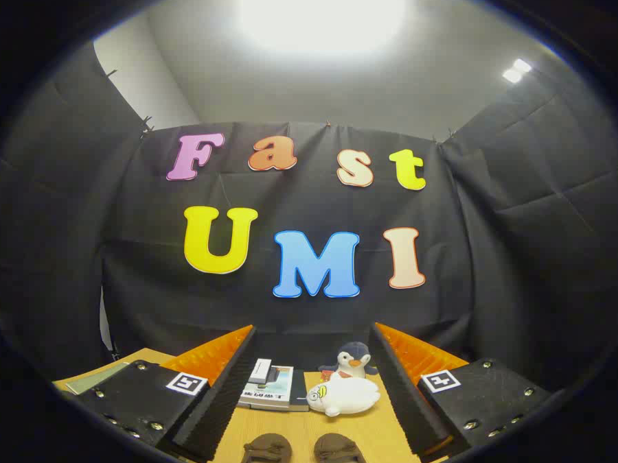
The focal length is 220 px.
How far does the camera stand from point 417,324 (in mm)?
830

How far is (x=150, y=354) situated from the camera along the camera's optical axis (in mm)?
651

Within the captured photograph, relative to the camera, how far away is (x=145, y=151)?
3.233 feet

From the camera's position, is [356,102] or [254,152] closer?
[254,152]

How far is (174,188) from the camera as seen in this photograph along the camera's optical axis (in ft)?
3.132

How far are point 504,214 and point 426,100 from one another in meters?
1.720

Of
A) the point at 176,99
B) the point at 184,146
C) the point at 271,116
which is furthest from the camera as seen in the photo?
the point at 271,116

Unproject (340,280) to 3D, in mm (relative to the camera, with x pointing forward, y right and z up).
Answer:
(898, 131, -229)

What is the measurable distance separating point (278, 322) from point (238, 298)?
196 mm

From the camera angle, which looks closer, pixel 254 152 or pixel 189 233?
pixel 189 233

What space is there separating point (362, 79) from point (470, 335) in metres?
2.297

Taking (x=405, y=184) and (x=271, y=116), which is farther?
(x=271, y=116)

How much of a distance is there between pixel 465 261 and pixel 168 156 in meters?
1.636

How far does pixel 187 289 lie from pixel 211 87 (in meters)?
2.201

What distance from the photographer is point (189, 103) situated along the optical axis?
1838 millimetres

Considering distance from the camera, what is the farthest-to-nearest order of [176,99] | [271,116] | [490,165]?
1. [271,116]
2. [176,99]
3. [490,165]

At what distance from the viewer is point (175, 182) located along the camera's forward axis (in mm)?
966

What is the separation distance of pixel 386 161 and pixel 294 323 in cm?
100.6

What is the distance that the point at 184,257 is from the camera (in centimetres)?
87.2

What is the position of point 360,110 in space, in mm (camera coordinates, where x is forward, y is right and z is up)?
(1917, 508, 1409)

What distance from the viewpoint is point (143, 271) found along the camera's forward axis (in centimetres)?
82.5

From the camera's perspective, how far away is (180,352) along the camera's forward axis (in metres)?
0.737

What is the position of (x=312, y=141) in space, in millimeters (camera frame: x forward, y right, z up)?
(1096, 14, 541)
